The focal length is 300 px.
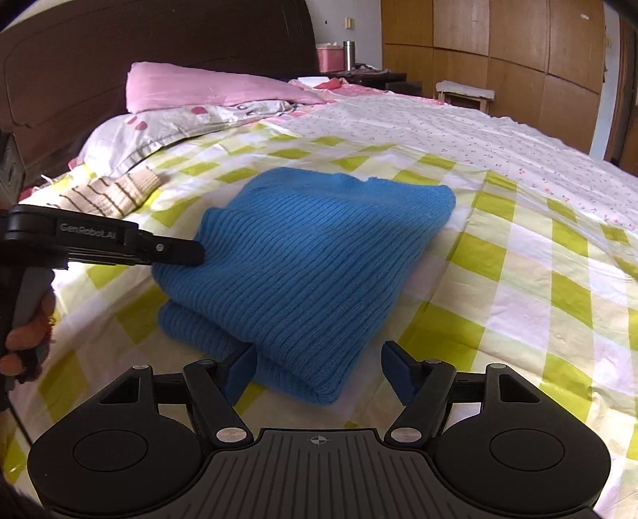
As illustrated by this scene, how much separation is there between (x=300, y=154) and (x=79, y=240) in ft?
1.362

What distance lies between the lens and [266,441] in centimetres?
5.5

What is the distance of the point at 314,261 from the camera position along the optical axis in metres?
0.201

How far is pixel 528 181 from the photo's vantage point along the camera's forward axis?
1.347 ft

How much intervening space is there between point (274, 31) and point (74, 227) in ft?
4.613

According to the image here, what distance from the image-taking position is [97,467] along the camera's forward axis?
3.7 cm

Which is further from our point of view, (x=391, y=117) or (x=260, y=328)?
(x=391, y=117)

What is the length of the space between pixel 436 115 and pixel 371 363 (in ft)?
2.871

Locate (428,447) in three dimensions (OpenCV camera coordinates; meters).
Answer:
(0.023, 0.037, 0.053)

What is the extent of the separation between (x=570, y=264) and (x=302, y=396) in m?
0.313

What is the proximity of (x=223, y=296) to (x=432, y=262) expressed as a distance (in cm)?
18.1

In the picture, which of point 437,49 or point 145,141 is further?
point 437,49

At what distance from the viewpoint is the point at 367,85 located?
4.117ft

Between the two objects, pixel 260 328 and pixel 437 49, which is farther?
pixel 437 49

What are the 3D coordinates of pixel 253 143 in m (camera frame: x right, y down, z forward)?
(-0.140, -0.280, 0.576)

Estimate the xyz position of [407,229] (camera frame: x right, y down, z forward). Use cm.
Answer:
(7.2, -3.8, 23.5)

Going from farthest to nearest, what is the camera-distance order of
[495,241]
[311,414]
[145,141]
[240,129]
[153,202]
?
[240,129]
[145,141]
[153,202]
[495,241]
[311,414]

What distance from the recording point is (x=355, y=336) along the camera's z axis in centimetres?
15.5

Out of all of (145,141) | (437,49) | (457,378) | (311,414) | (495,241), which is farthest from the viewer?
(437,49)

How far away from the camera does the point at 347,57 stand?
128.8 centimetres

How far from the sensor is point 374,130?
25.04 inches

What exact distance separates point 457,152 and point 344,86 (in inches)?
38.97

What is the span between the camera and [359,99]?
37.40 inches
